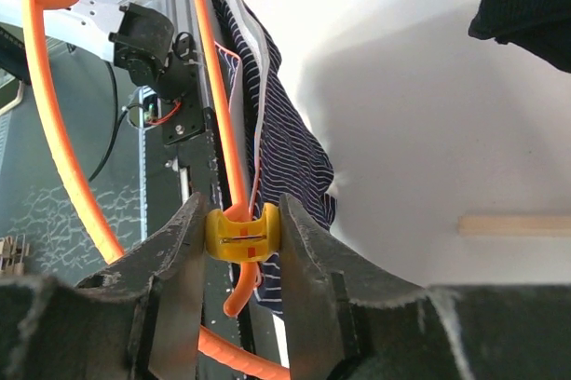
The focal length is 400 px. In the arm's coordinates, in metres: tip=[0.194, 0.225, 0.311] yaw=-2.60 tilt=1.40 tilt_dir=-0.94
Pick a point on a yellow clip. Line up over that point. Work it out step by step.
Yellow clip: at (240, 240)
Going straight down, the gripper lands at: (389, 302)
Gap right in the picture ~ 0.007 m (measured parallel to the ground, though from here the point appears left of the landing spot)
Gap up in the picture ~ -0.019 m (measured parallel to the ground, though from here the point appears above the landing spot)
Picture right, in the arm's axes = (cos(yaw), sin(yaw)) = (cos(-2.60), sin(-2.60)) = (-0.857, -0.516)
Picture up, in the arm's axes = (-sin(yaw), cos(yaw)) = (0.516, -0.857)
Move = gap right * picture right + gap up * picture up = 0.007 * (-0.857, -0.516) + (-0.019) * (0.516, -0.857) = (-0.016, 0.013) m
New position = tip + move = (0.194, 0.225) + (-0.016, 0.013) = (0.178, 0.238) m
Length of the move = sqrt((-0.016)**2 + 0.013**2) = 0.021 m
Already lined up (within 0.02 m)? 0.021 >= 0.02, so no
